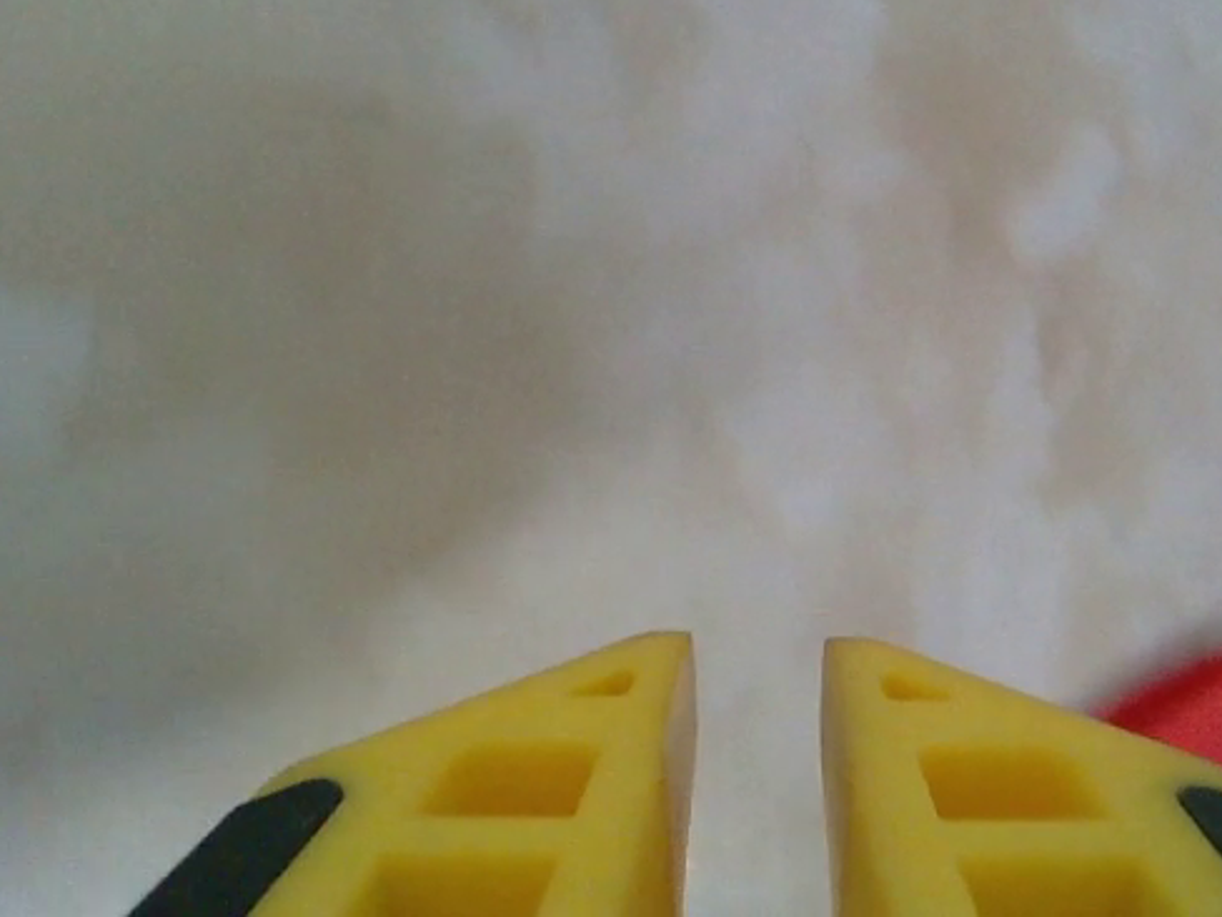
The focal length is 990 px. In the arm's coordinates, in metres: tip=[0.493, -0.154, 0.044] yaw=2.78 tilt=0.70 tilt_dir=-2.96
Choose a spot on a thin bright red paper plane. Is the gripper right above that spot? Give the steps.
Thin bright red paper plane: at (1200, 705)
Going straight down, the gripper lands at: (628, 597)
Gap right in the picture ≈ 0.108 m
Gap up in the picture ≈ -0.043 m
Picture right, in the arm's axes = (cos(yaw), sin(yaw)) = (cos(2.78), sin(2.78)) = (-0.935, 0.354)
Picture up, in the arm's axes = (-sin(yaw), cos(yaw)) = (-0.354, -0.935)
Move = gap right * picture right + gap up * picture up = 0.108 * (-0.935, 0.354) + (-0.043) * (-0.354, -0.935) = (-0.086, 0.078) m
New position = tip + move = (0.493, -0.154) + (-0.086, 0.078) = (0.407, -0.076) m
Length of the move = sqrt((-0.086)^2 + 0.078^2) = 0.116 m
Lined up (within 0.02 m)? 0.116 >= 0.02, so no
